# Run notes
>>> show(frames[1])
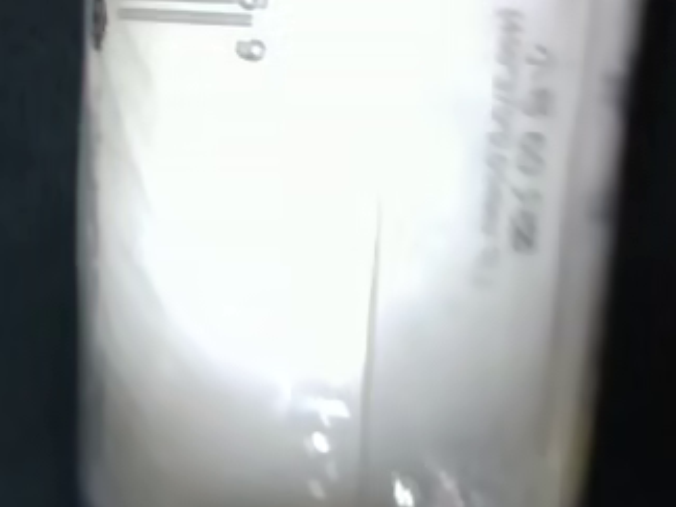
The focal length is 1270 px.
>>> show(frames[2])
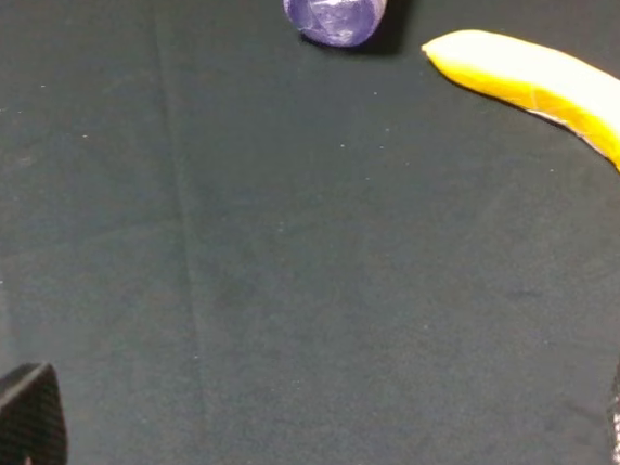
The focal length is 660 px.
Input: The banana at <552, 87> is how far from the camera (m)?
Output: Its depth is about 0.397 m.
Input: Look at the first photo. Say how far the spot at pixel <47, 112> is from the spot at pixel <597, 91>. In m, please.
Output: Best guess: 0.084 m.
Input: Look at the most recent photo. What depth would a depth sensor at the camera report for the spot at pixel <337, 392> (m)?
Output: It's 0.340 m away.
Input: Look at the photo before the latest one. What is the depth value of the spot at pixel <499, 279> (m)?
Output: The camera is 0.133 m from the spot at pixel <499, 279>.
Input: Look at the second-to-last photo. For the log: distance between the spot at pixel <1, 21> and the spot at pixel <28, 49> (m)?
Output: Somewhere around 0.005 m.
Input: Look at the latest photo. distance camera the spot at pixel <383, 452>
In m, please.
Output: It's roughly 0.327 m from the lens.
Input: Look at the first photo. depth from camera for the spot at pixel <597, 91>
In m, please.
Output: 0.138 m from the camera.
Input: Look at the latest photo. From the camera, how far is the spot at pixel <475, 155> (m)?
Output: About 0.405 m from the camera.
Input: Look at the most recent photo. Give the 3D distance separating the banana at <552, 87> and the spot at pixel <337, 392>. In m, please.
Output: They're about 0.221 m apart.
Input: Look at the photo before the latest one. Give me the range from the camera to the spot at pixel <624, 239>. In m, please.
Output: It's roughly 0.194 m from the lens.
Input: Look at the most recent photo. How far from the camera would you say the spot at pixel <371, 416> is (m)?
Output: About 0.335 m from the camera.
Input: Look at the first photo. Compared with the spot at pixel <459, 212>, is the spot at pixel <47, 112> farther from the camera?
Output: yes
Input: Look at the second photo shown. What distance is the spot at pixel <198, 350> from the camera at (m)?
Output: Maybe 0.348 m.
